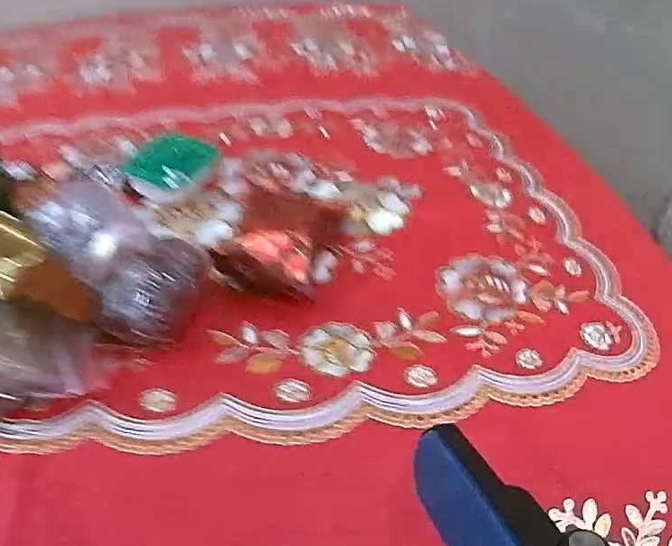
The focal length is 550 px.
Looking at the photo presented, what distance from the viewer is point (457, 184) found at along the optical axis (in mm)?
328

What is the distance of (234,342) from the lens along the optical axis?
222 mm

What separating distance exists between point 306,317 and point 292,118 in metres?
0.19

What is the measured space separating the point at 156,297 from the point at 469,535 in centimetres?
15.3

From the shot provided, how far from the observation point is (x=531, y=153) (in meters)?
0.37

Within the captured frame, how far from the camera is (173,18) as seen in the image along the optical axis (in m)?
0.58

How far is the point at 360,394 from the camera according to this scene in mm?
209

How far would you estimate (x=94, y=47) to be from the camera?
499 millimetres

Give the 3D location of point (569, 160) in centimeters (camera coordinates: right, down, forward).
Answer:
(17.2, -7.7, 36.8)

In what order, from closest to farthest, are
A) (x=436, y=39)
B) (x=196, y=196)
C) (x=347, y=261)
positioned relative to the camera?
(x=347, y=261) < (x=196, y=196) < (x=436, y=39)

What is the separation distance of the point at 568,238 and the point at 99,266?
0.25 meters

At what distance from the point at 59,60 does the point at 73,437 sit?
43.7 cm

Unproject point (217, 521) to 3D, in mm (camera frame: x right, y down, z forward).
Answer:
(-35, 80, 163)

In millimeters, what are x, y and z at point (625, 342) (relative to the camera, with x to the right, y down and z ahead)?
(143, 32, 240)

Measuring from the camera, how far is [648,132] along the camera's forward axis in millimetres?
895

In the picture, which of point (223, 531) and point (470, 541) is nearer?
point (470, 541)

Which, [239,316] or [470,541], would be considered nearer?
[470,541]

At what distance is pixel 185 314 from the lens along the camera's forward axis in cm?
23.0

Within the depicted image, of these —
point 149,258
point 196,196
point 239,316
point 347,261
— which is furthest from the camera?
point 196,196

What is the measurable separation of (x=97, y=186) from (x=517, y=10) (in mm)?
699

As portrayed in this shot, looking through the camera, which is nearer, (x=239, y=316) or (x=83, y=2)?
(x=239, y=316)

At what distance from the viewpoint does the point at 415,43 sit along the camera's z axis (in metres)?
0.53

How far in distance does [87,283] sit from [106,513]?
3.38 inches
